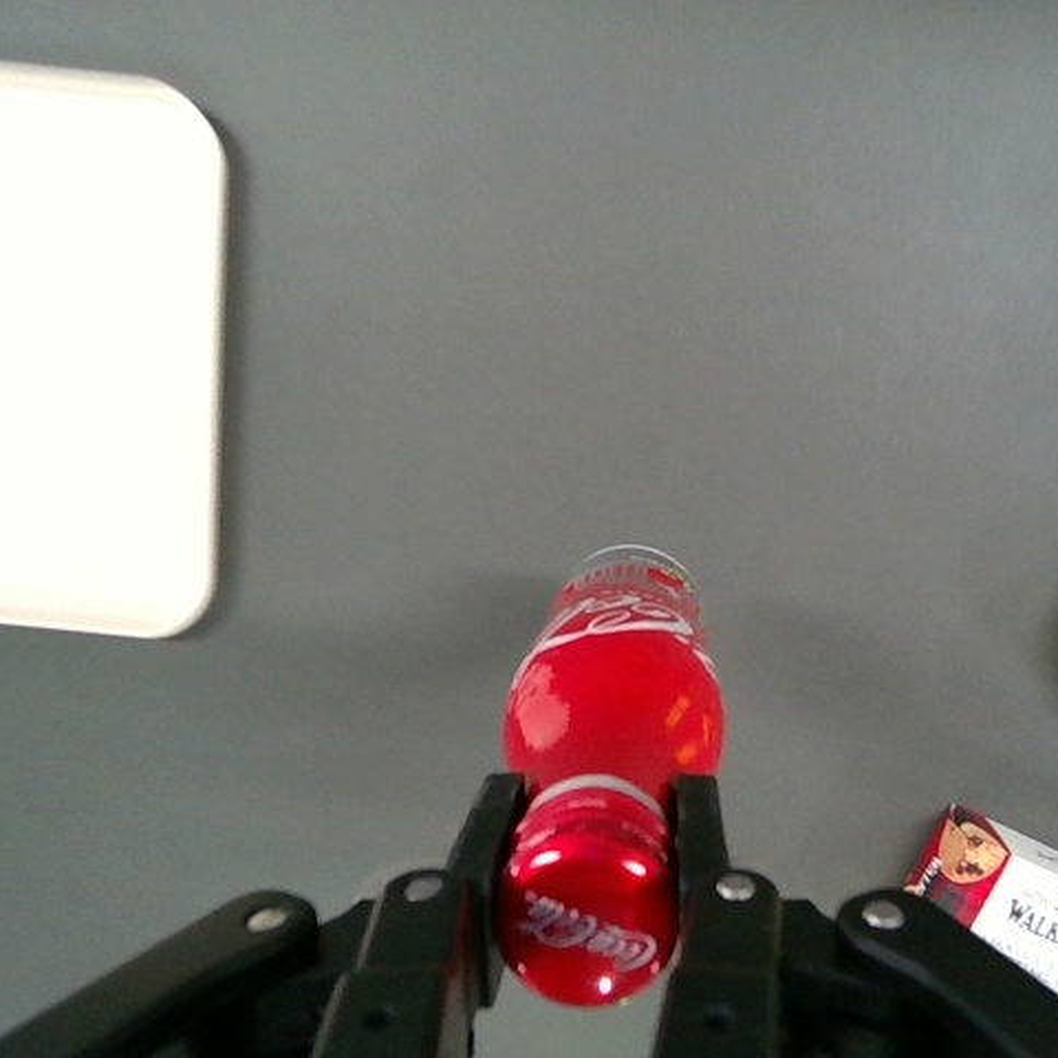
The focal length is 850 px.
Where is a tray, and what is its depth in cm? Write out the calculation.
Pixel: (62, 355)
Endpoints: (78, 71), (78, 631)
Span in the image = 631 - 71 = 560 px
Physical span ~ 27.4 cm
Depth = focal length * physical span / span in the image = 850 * 27.4 / 560 = 41.6 cm
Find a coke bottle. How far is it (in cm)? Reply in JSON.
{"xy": [611, 693], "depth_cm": 17.9}
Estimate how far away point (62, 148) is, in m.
0.404
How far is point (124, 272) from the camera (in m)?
0.412
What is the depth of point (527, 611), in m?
0.437
